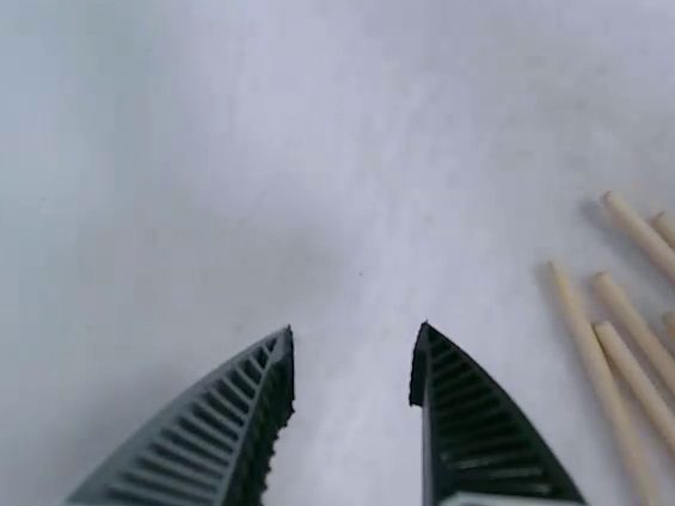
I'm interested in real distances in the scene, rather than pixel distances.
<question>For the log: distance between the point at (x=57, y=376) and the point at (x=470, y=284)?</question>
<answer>0.143 metres</answer>
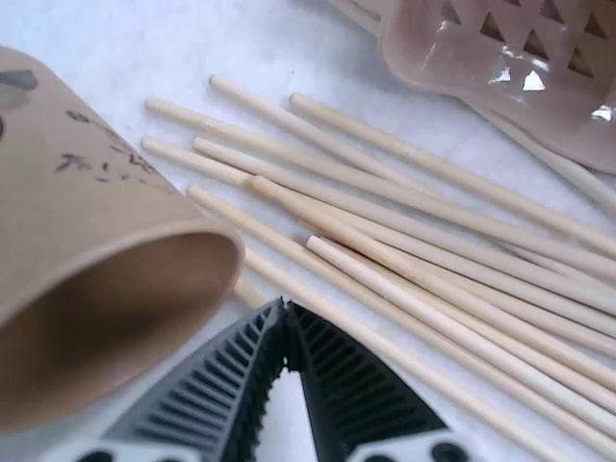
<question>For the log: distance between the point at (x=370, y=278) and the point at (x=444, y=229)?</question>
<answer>0.030 metres</answer>
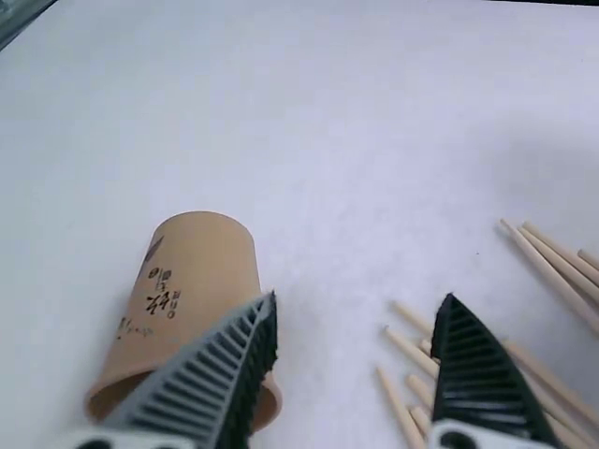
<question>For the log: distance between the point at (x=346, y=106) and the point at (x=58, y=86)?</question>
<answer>0.269 metres</answer>
